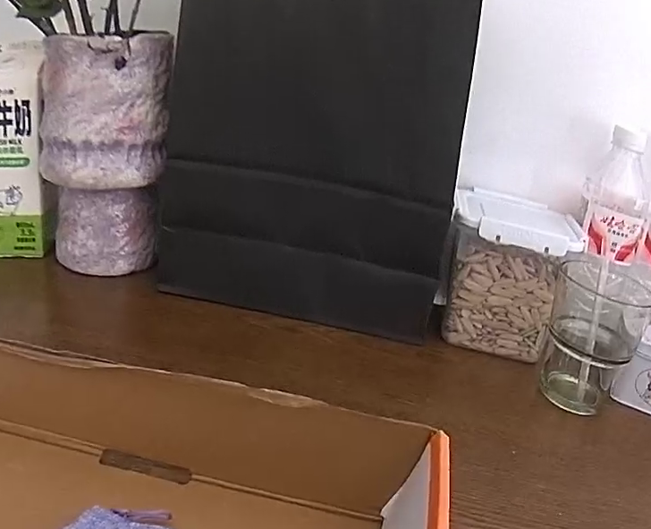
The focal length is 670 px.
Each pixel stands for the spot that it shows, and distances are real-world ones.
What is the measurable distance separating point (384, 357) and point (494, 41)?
32.1cm

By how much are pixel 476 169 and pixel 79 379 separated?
1.437 feet

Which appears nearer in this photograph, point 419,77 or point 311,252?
point 419,77

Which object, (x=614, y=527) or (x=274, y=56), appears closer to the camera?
(x=614, y=527)

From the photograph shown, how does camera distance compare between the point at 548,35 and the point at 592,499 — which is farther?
the point at 548,35

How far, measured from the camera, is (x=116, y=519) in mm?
319

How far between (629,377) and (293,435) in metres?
0.346

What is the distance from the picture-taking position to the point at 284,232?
0.588 m

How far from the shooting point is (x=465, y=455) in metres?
0.445

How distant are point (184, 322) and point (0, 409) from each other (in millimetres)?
209

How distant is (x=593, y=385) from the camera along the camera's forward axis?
51.9cm

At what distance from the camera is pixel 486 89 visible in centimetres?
62.1

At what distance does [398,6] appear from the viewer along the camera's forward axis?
20.20 inches

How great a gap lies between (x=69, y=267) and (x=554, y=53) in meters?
0.528

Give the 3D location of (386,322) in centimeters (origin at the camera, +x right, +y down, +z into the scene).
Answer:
(5.4, 5.1, 59.2)

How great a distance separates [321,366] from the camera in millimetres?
533

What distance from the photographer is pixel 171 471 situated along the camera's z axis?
37.3 centimetres

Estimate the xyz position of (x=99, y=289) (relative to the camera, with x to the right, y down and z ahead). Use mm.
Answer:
(-215, 20, 616)

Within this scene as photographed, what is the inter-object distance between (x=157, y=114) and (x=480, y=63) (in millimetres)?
307

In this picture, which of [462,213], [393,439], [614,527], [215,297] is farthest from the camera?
[215,297]

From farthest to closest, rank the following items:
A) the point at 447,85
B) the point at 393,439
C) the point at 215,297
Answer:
the point at 215,297 → the point at 447,85 → the point at 393,439

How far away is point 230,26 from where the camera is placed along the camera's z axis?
548 mm

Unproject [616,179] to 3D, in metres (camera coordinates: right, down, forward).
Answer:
(0.272, -0.091, 0.581)
